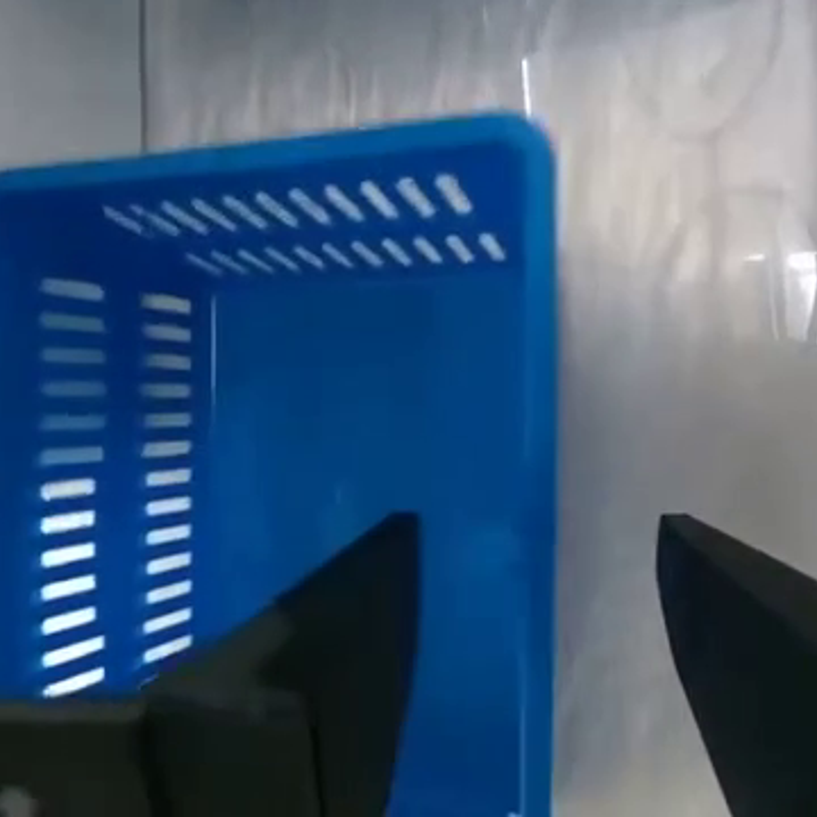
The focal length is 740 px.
Question: How should I move, left or right, to get my gripper in line with the blue basket at pixel (264, 361)?
Answer: left

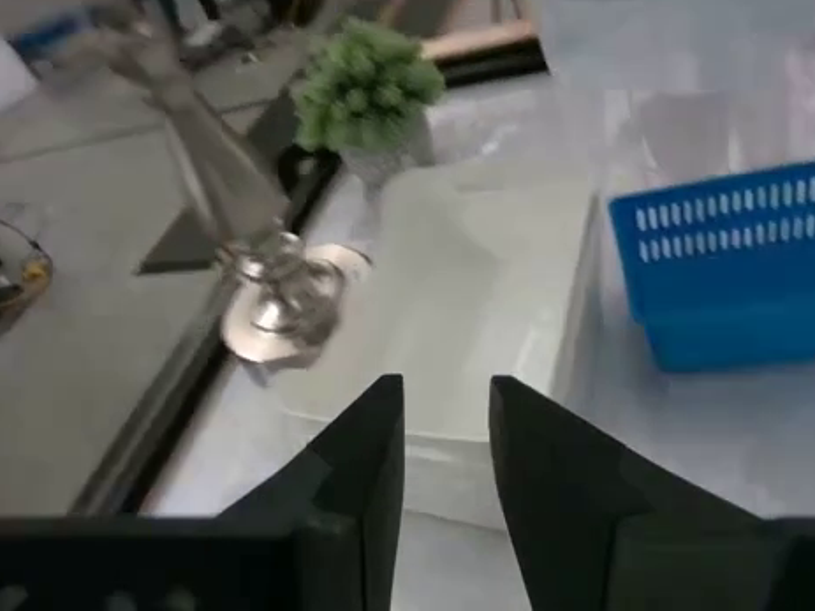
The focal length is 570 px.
Question: How should I move, left or right, to get my gripper in line with the blue basket at pixel (787, 257)?
Answer: right

